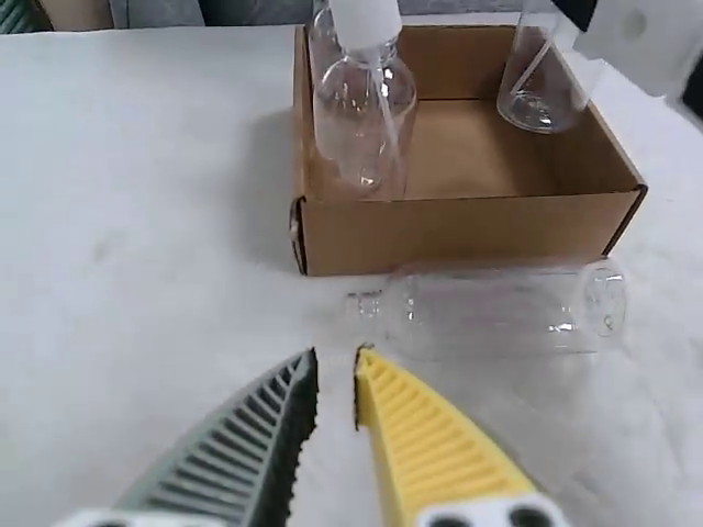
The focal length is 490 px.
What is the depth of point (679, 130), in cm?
31.2
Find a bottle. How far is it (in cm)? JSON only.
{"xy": [450, 312], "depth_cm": 22.1}
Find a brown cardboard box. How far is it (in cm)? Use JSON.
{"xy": [555, 214], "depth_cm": 21.6}
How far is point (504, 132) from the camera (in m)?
0.308
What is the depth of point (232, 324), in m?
0.216
